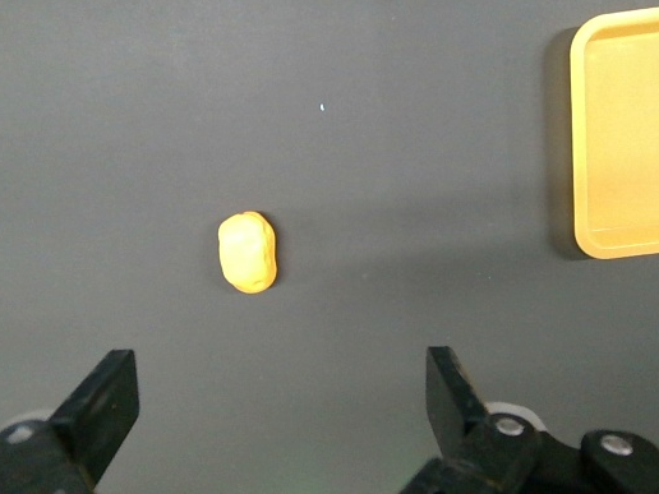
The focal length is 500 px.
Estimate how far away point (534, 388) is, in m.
0.609
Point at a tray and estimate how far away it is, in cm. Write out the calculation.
Pixel: (646, 63)
Opposite edges: (644, 9), (644, 253)
Apparent span = 253 - 9 = 244 px
Physical span ≈ 26.0 cm
Depth = focal length × physical span / apparent span = 500 × 26.0 / 244 = 53.3 cm
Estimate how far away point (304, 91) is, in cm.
54.3
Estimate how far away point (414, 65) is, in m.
0.536
